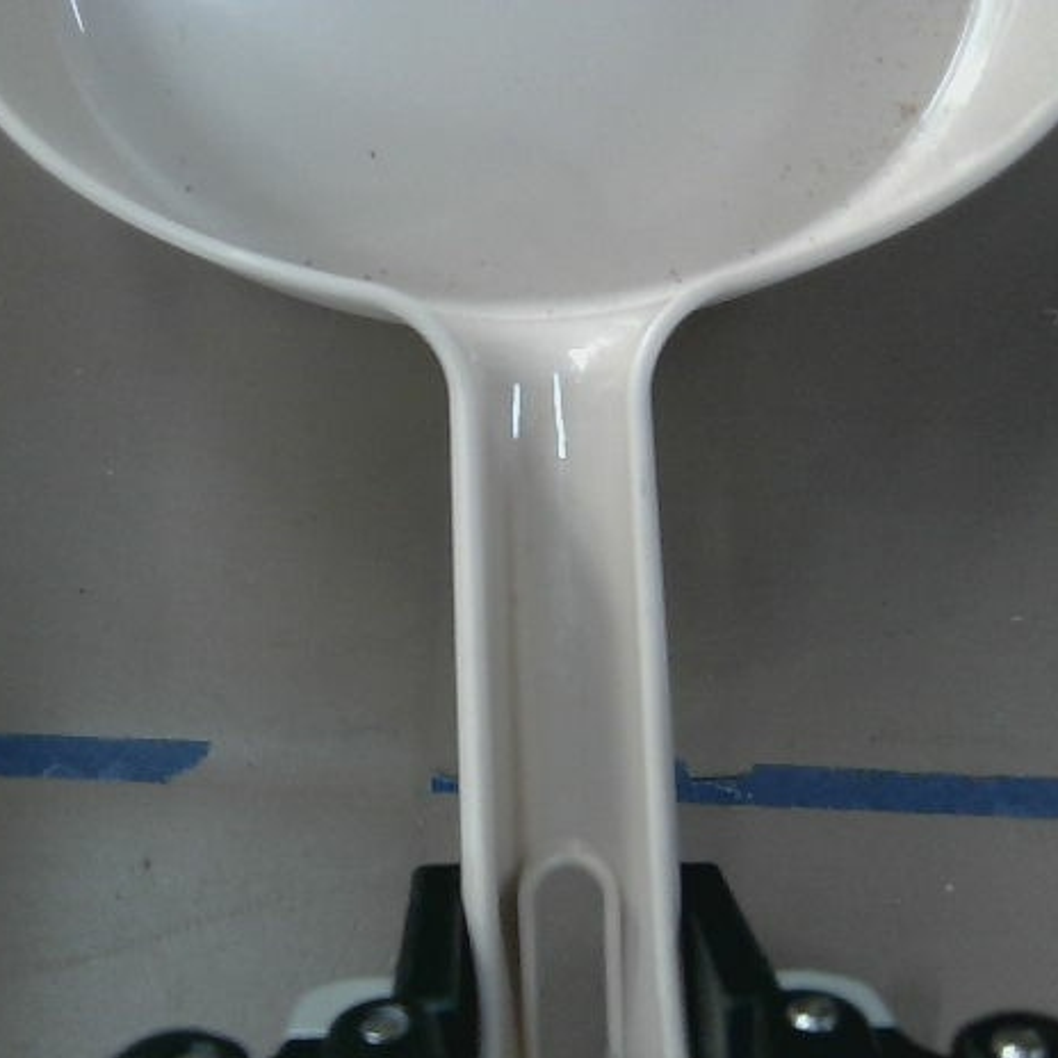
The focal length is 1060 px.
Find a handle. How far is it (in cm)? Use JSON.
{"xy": [568, 860], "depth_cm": 14.6}
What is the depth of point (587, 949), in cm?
14.6
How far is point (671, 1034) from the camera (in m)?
0.14
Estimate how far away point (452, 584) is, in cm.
24.2
